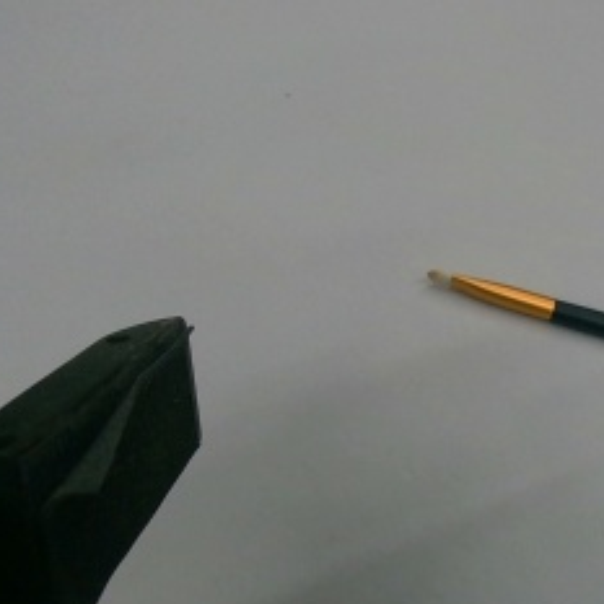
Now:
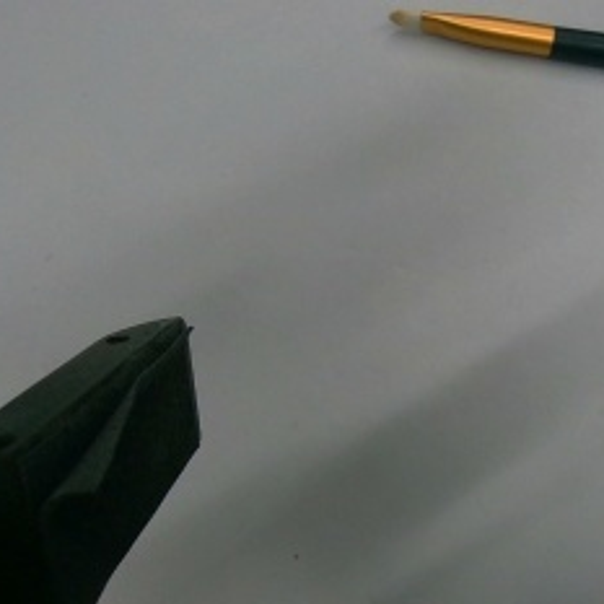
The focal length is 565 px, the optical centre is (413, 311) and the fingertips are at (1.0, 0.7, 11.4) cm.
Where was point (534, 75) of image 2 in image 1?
[538, 333]
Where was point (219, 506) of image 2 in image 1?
out of view
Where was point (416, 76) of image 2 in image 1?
[440, 320]
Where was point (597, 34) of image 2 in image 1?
[589, 310]
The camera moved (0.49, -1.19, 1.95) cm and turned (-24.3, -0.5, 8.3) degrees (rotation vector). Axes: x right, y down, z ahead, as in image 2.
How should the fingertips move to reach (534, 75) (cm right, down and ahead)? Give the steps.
Same point in image 1: (538, 333)
Lens distortion: small, but the shift is too small to rely on once the turn is undone
Depth by eye ≈ 15.2 cm
Right of the camera = (x - centre x) × depth / focal length = (534 - 413) × 15.2 / 565 = 3.3 cm
Down from the camera = (y - centre y) × depth / focal length = (75 - 311) × 15.2 / 565 = -6.3 cm
From the fingertips = (right, down, depth) - fingertips = (3.3, -6.3, 15.2) - (1.0, 0.7, 11.4) = (2.3, -7.0, 3.8) cm
Between the fingers? no
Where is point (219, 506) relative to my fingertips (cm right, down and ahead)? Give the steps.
Same point in image 1: out of view, so can't triangulate
Depth by eye ≈ 13.2 cm
Right of the camera = (x - centre x) × depth / focal length = (219 - 413) × 13.2 / 565 = -4.5 cm
Down from the camera = (y - centre y) × depth / focal length = (506 - 311) × 13.2 / 565 = 4.6 cm
From the fingertips = (right, down, depth) - fingertips = (-4.5, 4.6, 13.2) - (1.0, 0.7, 11.4) = (-5.5, 3.9, 1.8) cm
Between the fingers? no
